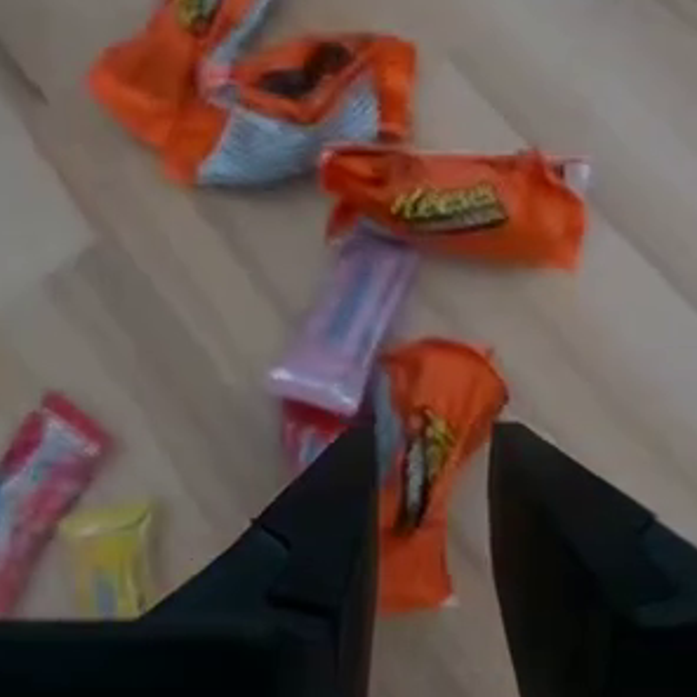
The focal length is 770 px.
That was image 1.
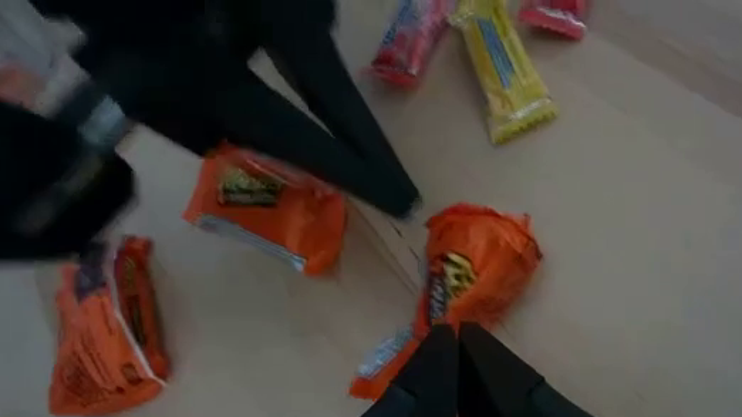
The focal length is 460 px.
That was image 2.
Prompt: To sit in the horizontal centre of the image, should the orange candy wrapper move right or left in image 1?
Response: left

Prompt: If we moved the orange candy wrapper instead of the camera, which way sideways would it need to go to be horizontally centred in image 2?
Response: right

